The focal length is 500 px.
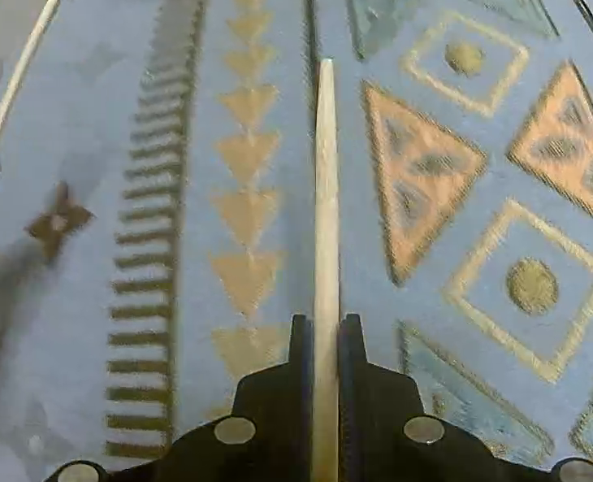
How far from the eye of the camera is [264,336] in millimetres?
171

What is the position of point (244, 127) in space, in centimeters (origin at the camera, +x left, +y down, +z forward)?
(2.3, -4.9, 21.3)

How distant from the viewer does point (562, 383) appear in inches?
5.33

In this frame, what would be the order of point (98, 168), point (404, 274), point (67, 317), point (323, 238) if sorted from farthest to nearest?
point (98, 168), point (67, 317), point (404, 274), point (323, 238)

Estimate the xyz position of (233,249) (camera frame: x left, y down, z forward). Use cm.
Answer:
(2.4, 0.3, 18.9)

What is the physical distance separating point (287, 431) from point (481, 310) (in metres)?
0.095

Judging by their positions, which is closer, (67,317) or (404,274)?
(404,274)

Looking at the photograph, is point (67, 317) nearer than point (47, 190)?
Yes

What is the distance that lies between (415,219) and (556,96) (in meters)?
0.080

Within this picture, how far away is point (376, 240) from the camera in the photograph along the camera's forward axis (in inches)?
6.83

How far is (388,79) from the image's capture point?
0.663ft

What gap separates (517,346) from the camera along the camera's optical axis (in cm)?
14.5

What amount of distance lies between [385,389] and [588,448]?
0.084 meters

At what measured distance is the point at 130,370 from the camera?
0.179 m

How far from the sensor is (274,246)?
0.604 feet

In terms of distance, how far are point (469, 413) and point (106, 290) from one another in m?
0.147

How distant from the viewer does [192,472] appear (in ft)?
0.234

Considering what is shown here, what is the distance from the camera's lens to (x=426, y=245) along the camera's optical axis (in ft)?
0.551

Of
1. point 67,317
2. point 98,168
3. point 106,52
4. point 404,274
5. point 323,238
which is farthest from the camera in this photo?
point 106,52

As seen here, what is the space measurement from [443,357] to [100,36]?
27.4cm

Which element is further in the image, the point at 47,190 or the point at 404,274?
the point at 47,190

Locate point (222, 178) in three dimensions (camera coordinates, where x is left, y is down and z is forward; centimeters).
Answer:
(3.1, -2.6, 20.5)

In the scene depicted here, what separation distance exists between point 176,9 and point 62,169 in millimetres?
117
